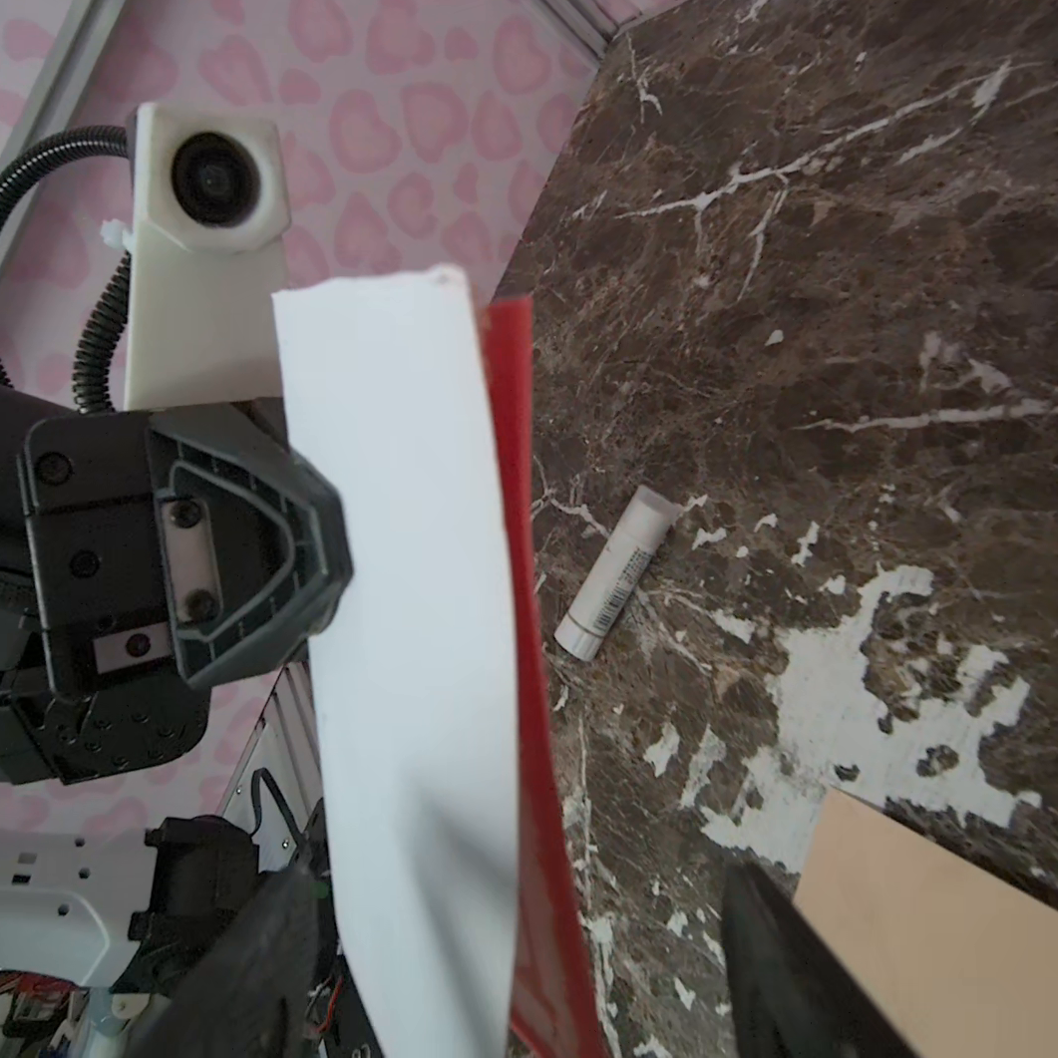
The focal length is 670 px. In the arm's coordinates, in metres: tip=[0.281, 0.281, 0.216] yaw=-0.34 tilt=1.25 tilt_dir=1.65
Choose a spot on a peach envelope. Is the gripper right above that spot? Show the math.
Peach envelope: at (988, 950)
Where the gripper would land: (1029, 889)
Error right in the picture ≈ -0.016 m
Error up in the picture ≈ -0.014 m
Picture right, in the arm's axes = (cos(yaw), sin(yaw)) = (cos(-0.34), sin(-0.34)) = (0.943, -0.333)
Picture up, in the arm's axes = (-sin(yaw), cos(yaw)) = (0.333, 0.943)
Move = error right × picture right + error up × picture up = -0.016 × (0.943, -0.333) + (-0.014) × (0.333, 0.943) = (-0.020, -0.008) m
New position = tip + move = (0.281, 0.281) + (-0.020, -0.008) = (0.261, 0.273) m
Distance to move = √((-0.020)² + (-0.008)²) = 0.022 m
Lined up (within 0.02 m)? 0.022 ≥ 0.02, so no
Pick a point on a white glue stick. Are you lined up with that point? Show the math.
White glue stick: at (614, 571)
Where the gripper would land: (1029, 889)
Error right in the picture ≈ -0.142 m
Error up in the picture ≈ 0.148 m
Picture right, in the arm's axes = (cos(yaw), sin(yaw)) = (cos(-0.34), sin(-0.34)) = (0.943, -0.333)
Picture up, in the arm's axes = (-sin(yaw), cos(yaw)) = (0.333, 0.943)
Move = error right × picture right + error up × picture up = -0.142 × (0.943, -0.333) + 0.148 × (0.333, 0.943) = (-0.085, 0.187) m
New position = tip + move = (0.281, 0.281) + (-0.085, 0.187) = (0.196, 0.468) m
Distance to move = √((-0.085)² + 0.187²) = 0.205 m
Lined up (within 0.02 m)? 0.205 ≥ 0.02, so no
